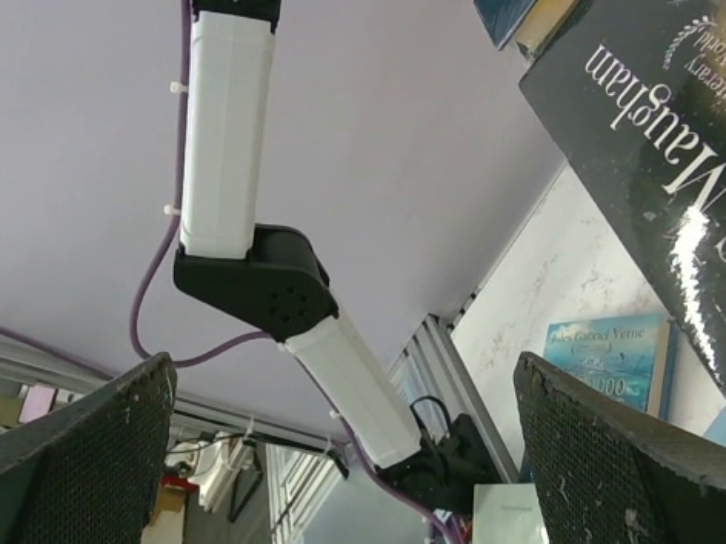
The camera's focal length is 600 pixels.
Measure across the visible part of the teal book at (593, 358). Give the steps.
Real size ≈ 13.3 cm
Edges: (545, 352), (673, 368)
Apparent size = √((673 − 545)² + (368 − 352)²) = 129 px
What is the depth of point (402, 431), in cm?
60.6
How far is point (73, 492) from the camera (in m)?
0.094
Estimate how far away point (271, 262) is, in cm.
48.0
